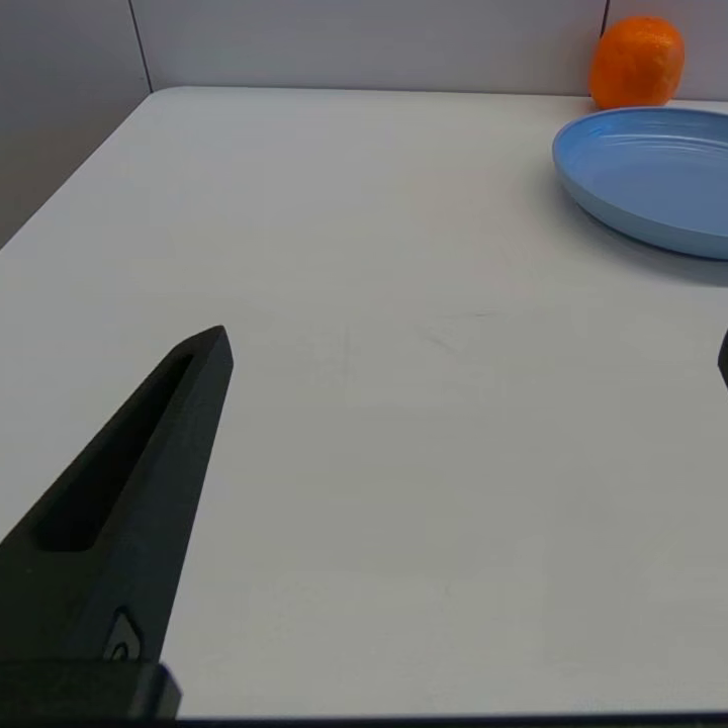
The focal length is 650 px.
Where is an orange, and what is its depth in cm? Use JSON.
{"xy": [639, 59], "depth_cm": 50.6}
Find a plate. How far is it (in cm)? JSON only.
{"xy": [715, 185], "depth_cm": 44.8}
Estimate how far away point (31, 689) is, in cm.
5.6
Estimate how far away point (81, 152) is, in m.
0.623
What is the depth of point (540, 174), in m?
0.464
